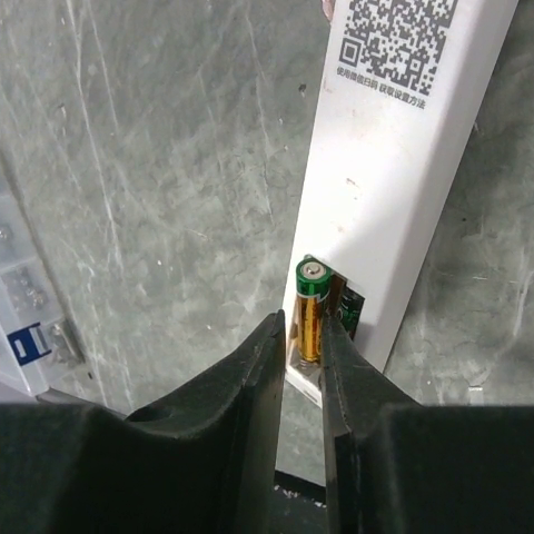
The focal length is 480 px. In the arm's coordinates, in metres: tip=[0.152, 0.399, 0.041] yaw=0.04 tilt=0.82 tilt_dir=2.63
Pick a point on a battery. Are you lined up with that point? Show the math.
Battery: pixel (314, 275)
Spot straight below the gripper: (308, 321)
Gap right in the picture ≈ 0.003 m
Gap up in the picture ≈ 0.017 m
Picture right, in the arm's axes = (cos(yaw), sin(yaw)) = (cos(0.04), sin(0.04)) = (0.999, 0.040)
Picture up, in the arm's axes = (-sin(yaw), cos(yaw)) = (-0.040, 0.999)
Move = gap right × picture right + gap up × picture up = 0.003 × (0.999, 0.040) + 0.017 × (-0.040, 0.999) = (0.002, 0.017) m
Goal = tip + move = (0.152, 0.399) + (0.002, 0.017) = (0.154, 0.416) m
Distance to move = √(0.002² + 0.017²) = 0.017 m
Lined up (within 0.02 m)? 0.017 < 0.02, so yes
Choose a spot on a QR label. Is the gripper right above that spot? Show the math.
QR label: pixel (396, 28)
Spot straight below the gripper: (308, 321)
Gap right in the picture ≈ 0.023 m
Gap up in the picture ≈ 0.082 m
Picture right, in the arm's axes = (cos(yaw), sin(yaw)) = (cos(0.04), sin(0.04)) = (0.999, 0.040)
Picture up, in the arm's axes = (-sin(yaw), cos(yaw)) = (-0.040, 0.999)
Move = gap right × picture right + gap up × picture up = 0.023 × (0.999, 0.040) + 0.082 × (-0.040, 0.999) = (0.020, 0.083) m
Goal = tip + move = (0.152, 0.399) + (0.020, 0.083) = (0.172, 0.482) m
Distance to move = √(0.020² + 0.083²) = 0.085 m
Lined up (within 0.02 m)? 0.085 ≥ 0.02, so no
